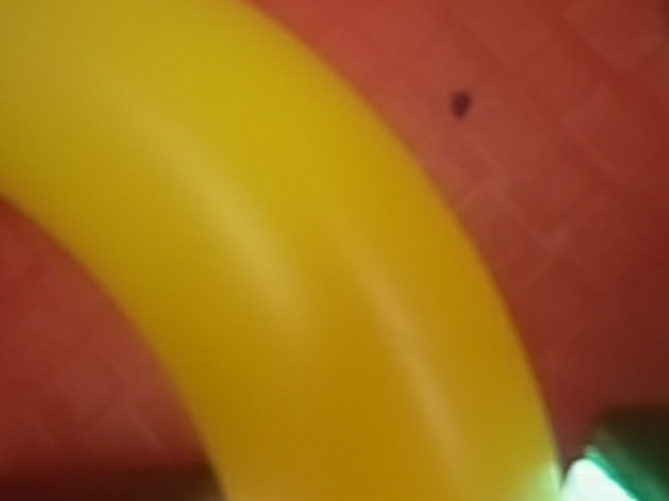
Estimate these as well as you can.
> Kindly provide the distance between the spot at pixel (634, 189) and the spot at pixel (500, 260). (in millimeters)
Somewhere around 15 mm.
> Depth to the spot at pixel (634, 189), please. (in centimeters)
Maybe 6.7 cm.
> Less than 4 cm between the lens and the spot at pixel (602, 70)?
no
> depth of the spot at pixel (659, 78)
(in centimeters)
It's roughly 6.8 cm from the lens.
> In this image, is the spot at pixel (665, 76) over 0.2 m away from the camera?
no
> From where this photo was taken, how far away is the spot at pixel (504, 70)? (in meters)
I'd estimate 0.070 m.
